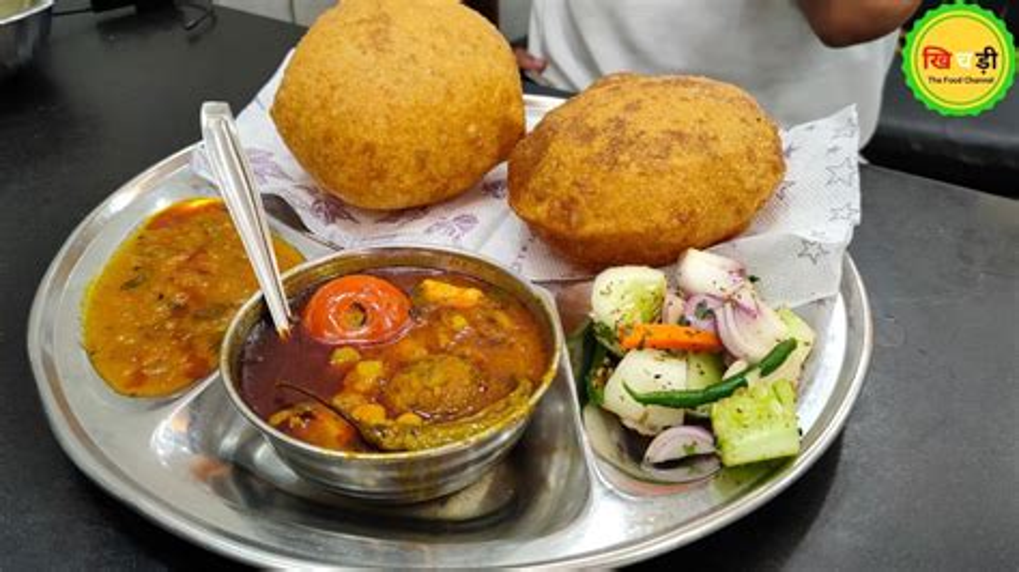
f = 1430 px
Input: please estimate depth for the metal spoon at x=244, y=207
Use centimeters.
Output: 52.6
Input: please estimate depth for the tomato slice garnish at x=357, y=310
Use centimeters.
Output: 52.1
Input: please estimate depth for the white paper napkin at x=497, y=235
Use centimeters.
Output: 62.0
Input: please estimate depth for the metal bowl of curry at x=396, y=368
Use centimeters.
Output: 50.6
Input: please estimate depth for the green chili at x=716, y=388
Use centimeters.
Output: 50.1
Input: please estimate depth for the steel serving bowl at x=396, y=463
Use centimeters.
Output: 46.4
